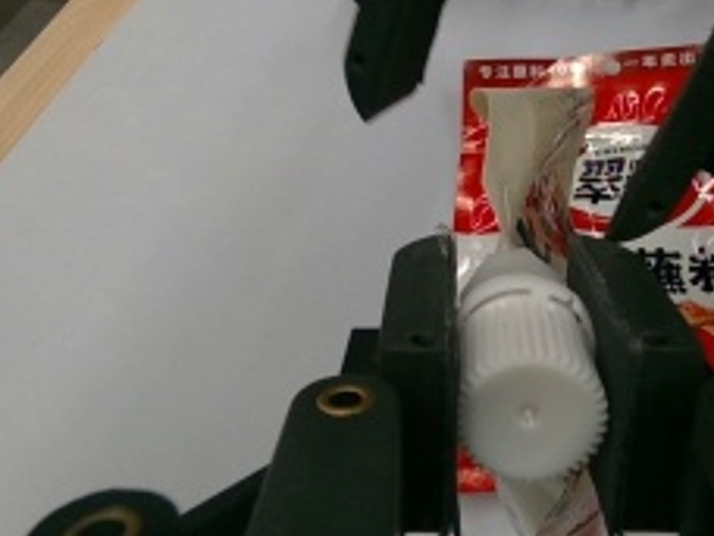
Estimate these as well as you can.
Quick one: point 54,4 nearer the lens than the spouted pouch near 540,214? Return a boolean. false
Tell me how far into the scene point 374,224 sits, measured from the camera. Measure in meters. 0.346
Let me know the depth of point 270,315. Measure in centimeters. 33.6
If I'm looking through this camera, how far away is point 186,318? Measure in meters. 0.348
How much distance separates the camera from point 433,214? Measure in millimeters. 339
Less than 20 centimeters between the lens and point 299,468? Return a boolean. true
